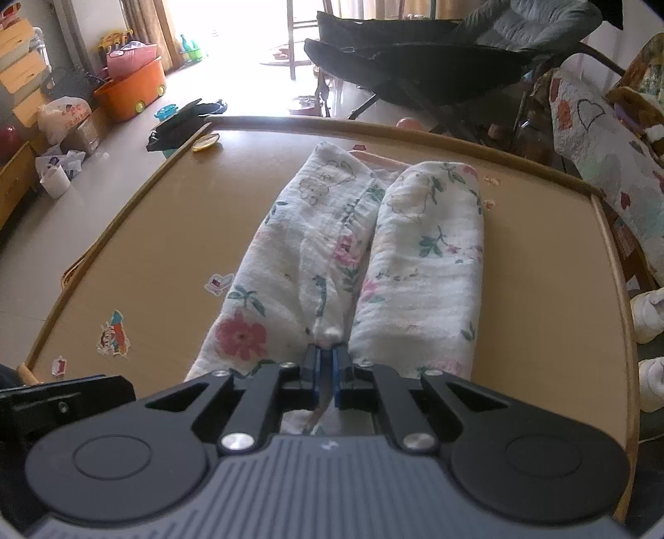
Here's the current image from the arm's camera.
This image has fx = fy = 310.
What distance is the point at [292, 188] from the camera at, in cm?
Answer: 22.2 centimetres
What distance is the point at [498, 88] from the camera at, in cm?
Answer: 55.4 centimetres
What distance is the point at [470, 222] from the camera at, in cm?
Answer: 19.0 centimetres
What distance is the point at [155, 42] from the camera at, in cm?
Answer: 177.2 centimetres
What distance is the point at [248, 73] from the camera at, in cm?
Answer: 171.2 centimetres
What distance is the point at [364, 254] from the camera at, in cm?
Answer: 19.0 centimetres
